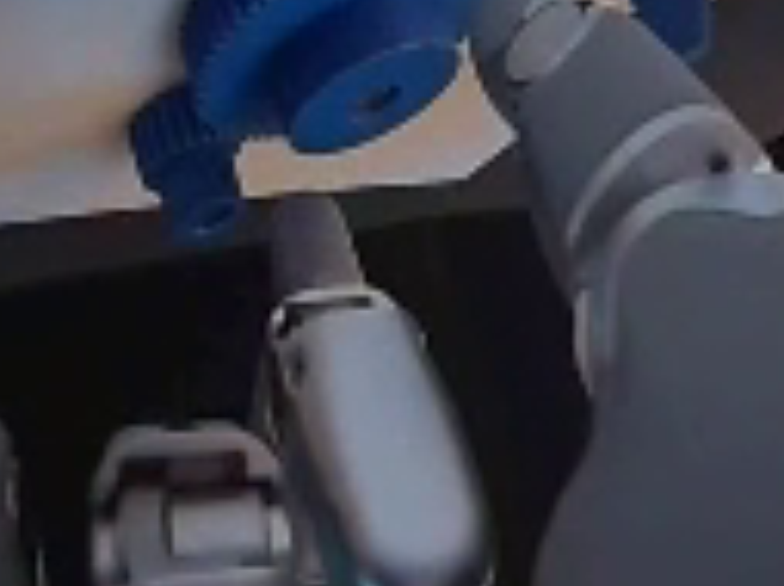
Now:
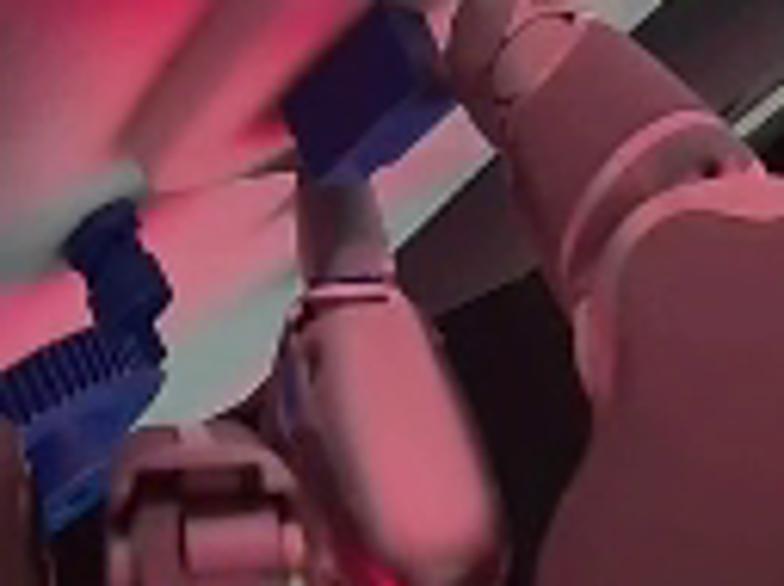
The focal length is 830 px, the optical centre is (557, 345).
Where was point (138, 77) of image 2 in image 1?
out of view
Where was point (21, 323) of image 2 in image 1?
out of view
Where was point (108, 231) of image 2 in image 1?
out of view
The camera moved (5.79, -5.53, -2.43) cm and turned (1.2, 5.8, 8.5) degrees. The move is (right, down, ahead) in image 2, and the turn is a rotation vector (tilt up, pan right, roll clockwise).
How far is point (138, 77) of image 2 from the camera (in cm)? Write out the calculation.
Match in image 1: out of view, so can't triangulate
Estimated depth ≈ 10.2 cm
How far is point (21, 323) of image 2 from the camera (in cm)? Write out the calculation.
Match in image 1: out of view, so can't triangulate
Estimated depth ≈ 13.4 cm
